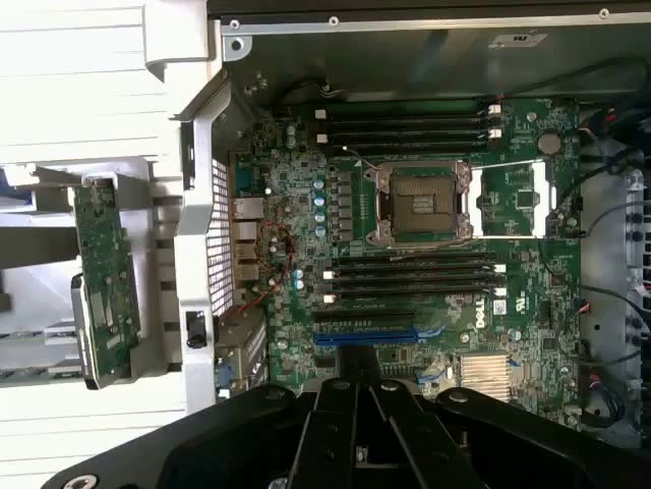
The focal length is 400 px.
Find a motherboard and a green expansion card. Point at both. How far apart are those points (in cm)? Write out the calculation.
Motherboard: at (394, 223), depth ≈ 35.5 cm
Green expansion card: at (105, 305), depth ≈ 31.8 cm
Gap in the image plane ≈ 24.6 cm
Depth gap = 35.5 - 31.8 = 3.7 cm
Distance = √(gap in the image plane² + depth gap²) = √(24.6² + 3.7²) = 24.9 cm
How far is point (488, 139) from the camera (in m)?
0.341
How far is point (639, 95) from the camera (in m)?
0.328
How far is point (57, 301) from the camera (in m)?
0.373
